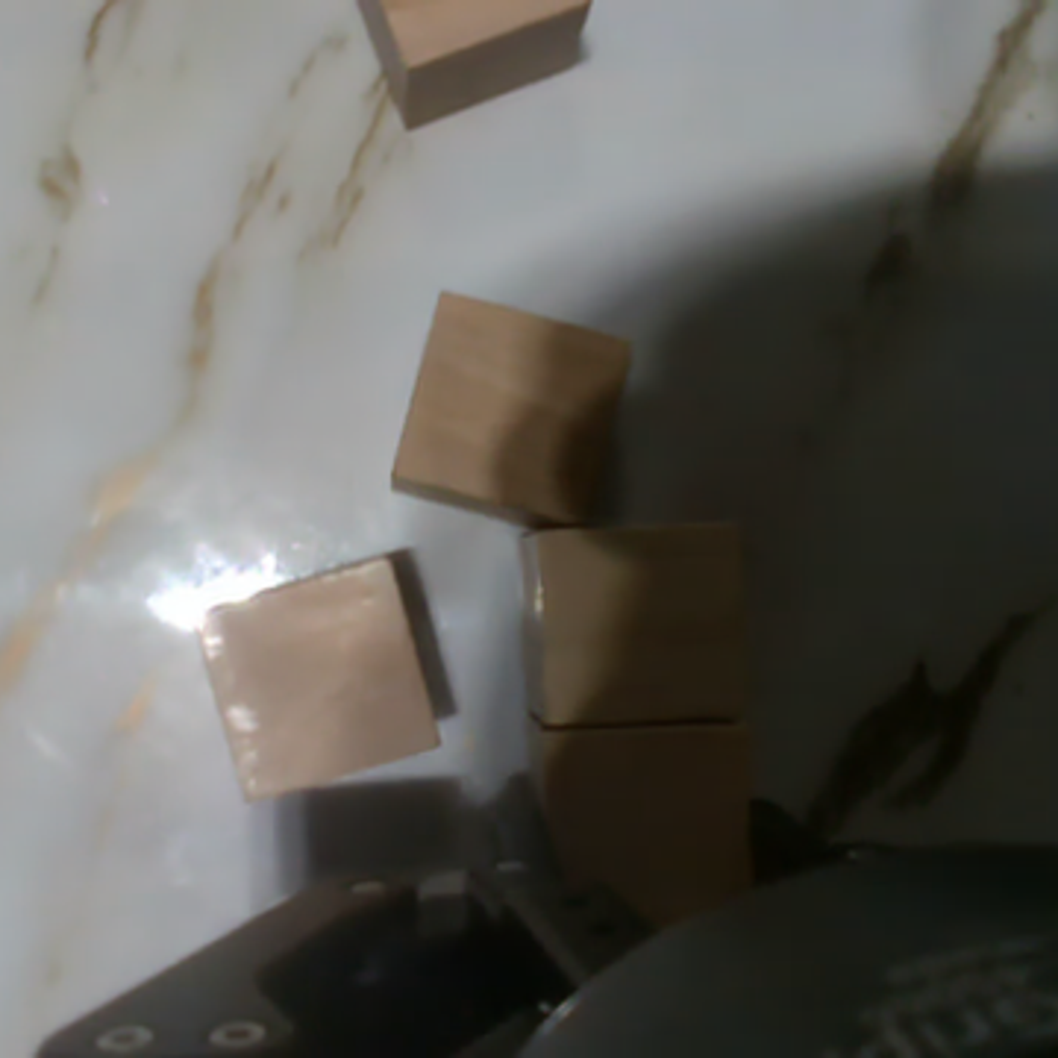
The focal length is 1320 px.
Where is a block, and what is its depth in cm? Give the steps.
Location: (504, 442)
Endpoints: (414, 388), (610, 441)
Size in the image = sqrt((610 - 414)^2 + (441 - 388)^2) = 203 px
True size: about 3.0 cm
Depth = focal length * true size / size in the image = 1320 * 3.0 / 203 = 19.5 cm
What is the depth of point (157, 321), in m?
0.226
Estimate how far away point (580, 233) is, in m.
0.227
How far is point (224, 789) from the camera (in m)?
0.224
